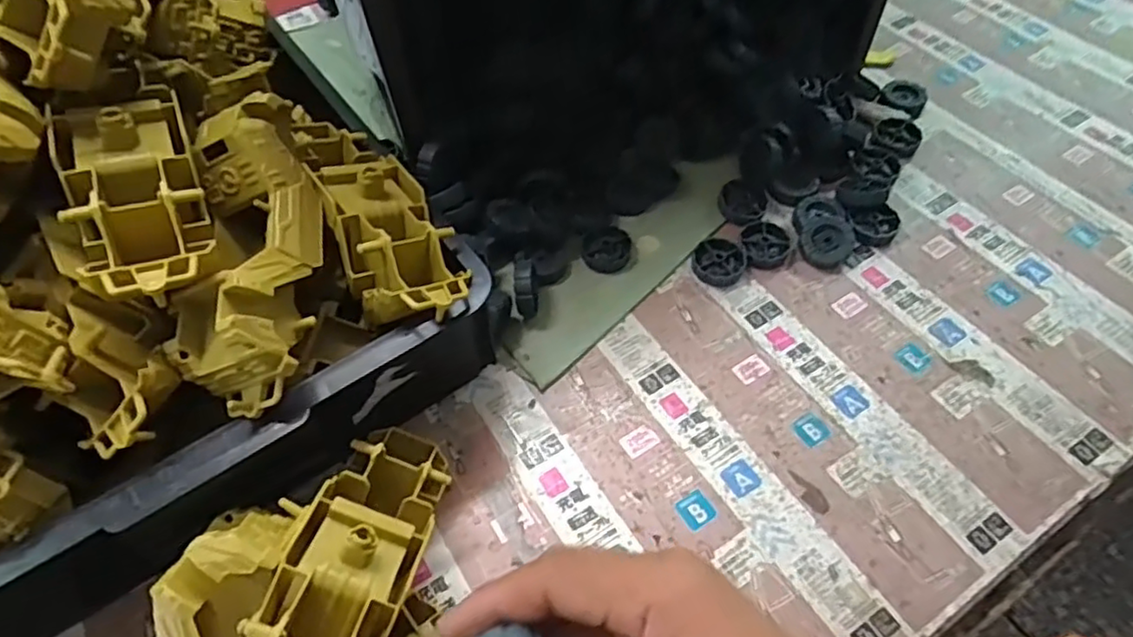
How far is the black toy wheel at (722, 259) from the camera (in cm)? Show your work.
Opposite edges: (690, 262), (747, 262)
Actual size ≈ 4.3 cm
Size in pixels = 747 - 690 = 57 px
Focal length ≈ 670 px
Depth = focal length · actual size / size in pixels = 670 · 4.3 / 57 = 50.5 cm
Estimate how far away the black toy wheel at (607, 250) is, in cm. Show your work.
Opposite edges: (581, 250), (632, 250)
Actual size ≈ 4.0 cm
Size in pixels = 632 - 581 = 51 px
Depth = focal length · actual size / size in pixels = 670 · 4.0 / 51 = 52.5 cm
